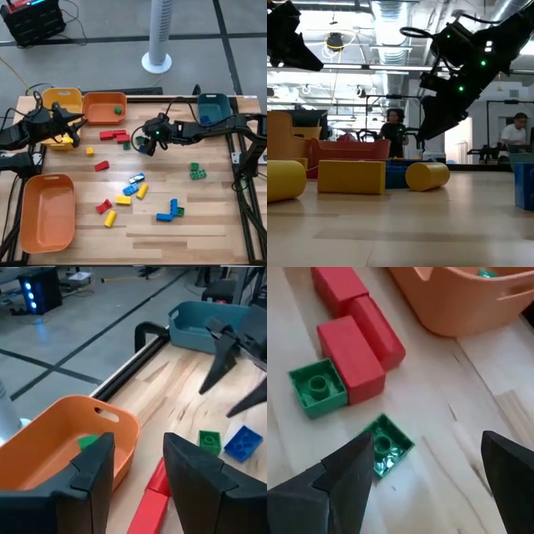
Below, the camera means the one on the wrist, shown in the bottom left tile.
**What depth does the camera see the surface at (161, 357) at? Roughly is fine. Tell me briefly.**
Close to 0.6 m.

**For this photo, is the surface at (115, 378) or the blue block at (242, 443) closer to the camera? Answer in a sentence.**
The blue block at (242, 443) is closer to the camera.

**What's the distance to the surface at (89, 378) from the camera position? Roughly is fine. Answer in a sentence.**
That's 2.1 m.

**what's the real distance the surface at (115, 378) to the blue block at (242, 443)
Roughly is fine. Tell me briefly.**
About 0.3 m, straight-line.

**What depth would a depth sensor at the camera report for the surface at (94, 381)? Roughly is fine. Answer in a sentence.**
It's roughly 2.1 m from the lens.

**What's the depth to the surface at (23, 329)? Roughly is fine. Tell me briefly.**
Somewhere near 3.1 m.

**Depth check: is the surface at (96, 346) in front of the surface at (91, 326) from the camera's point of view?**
yes

